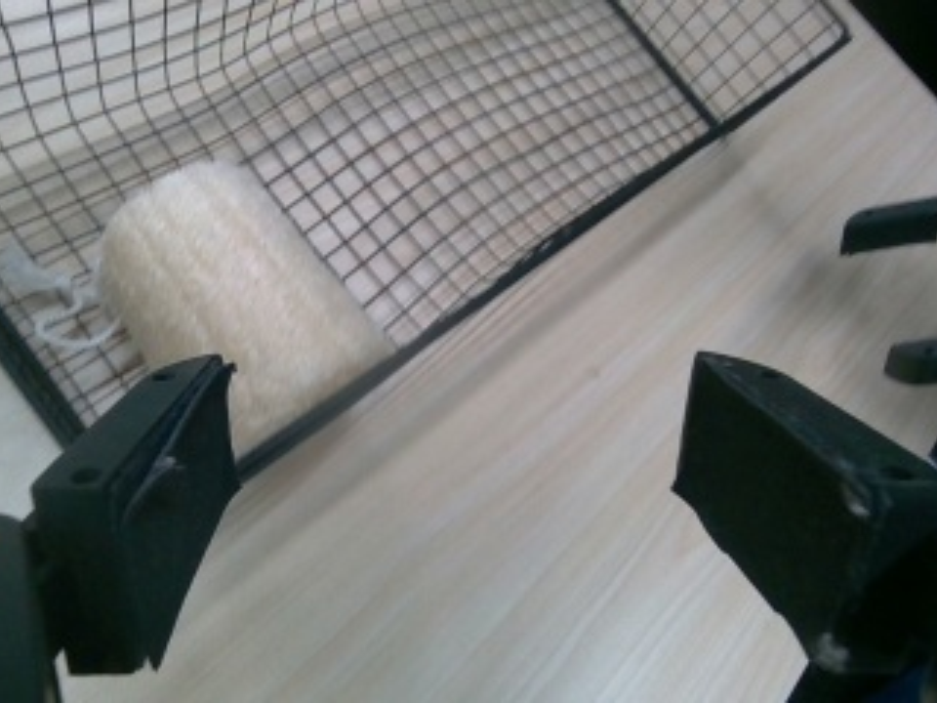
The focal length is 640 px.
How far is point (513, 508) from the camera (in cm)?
24.8
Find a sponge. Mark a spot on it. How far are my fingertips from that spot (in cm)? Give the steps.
Where the fingertips would meet: at (449, 394), depth ≈ 11.4 cm
Sponge: at (215, 282), depth ≈ 17.2 cm
Ahead = object depth - fingertip depth = 17.2 - 11.4 = 5.8 cm
Right of the fingertips ≈ -5.9 cm
Down from the fingertips ≈ -2.6 cm
Distance = √(ahead² + right² + down²) = √(5.8² + (-5.9)² + (-2.6)²) = 8.7 cm
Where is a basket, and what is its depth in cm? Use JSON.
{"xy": [449, 127], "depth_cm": 30.0}
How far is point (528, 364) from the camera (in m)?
0.271
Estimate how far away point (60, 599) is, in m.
0.064
